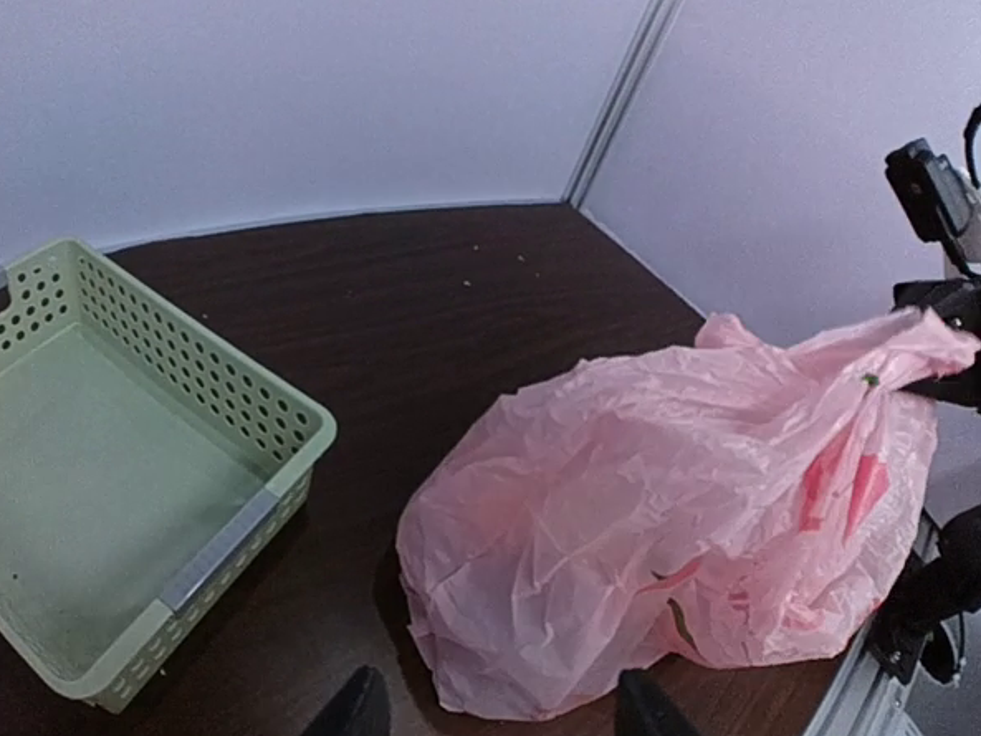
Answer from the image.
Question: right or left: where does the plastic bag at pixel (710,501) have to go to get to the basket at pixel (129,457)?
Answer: left

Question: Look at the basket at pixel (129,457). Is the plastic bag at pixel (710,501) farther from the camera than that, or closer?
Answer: closer

